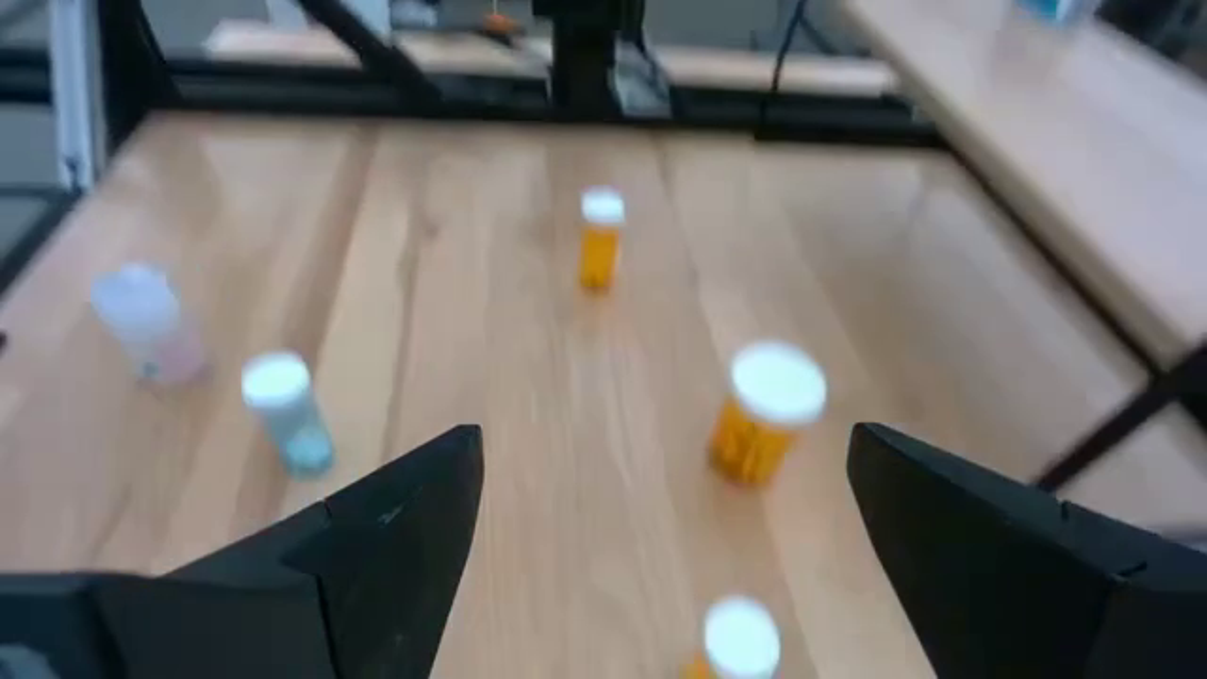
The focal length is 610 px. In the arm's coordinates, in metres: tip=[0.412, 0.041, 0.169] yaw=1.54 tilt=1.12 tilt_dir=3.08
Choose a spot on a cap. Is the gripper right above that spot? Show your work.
Cap: pixel (777, 378)
Where the gripper would land: below the picture
Gap right in the picture ≈ 0.077 m
Gap up in the picture ≈ 0.120 m
Picture right, in the arm's axes = (cos(yaw), sin(yaw)) = (cos(1.54), sin(1.54)) = (0.031, 1.000)
Picture up, in the arm's axes = (-sin(yaw), cos(yaw)) = (-1.000, 0.031)
Move = gap right × picture right + gap up × picture up = 0.077 × (0.031, 1.000) + 0.120 × (-1.000, 0.031) = (-0.118, 0.081) m
New position = tip + move = (0.412, 0.041) + (-0.118, 0.081) = (0.294, 0.122) m
Distance to move = √((-0.118)² + 0.081²) = 0.143 m
Lined up (within 0.02 m)? 0.143 ≥ 0.02, so no
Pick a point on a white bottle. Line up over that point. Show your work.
White bottle: pixel (136, 304)
Where the gripper would land: below the picture
Gap right in the picture ≈ -0.226 m
Gap up in the picture ≈ 0.145 m
Picture right, in the arm's axes = (cos(yaw), sin(yaw)) = (cos(1.54), sin(1.54)) = (0.031, 1.000)
Picture up, in the arm's axes = (-sin(yaw), cos(yaw)) = (-1.000, 0.031)
Move = gap right × picture right + gap up × picture up = -0.226 × (0.031, 1.000) + 0.145 × (-1.000, 0.031) = (-0.152, -0.222) m
New position = tip + move = (0.412, 0.041) + (-0.152, -0.222) = (0.260, -0.181) m
Distance to move = √((-0.152)² + (-0.222)²) = 0.269 m
Lined up before the move (within 0.02 m)? 0.269 ≥ 0.02, so no
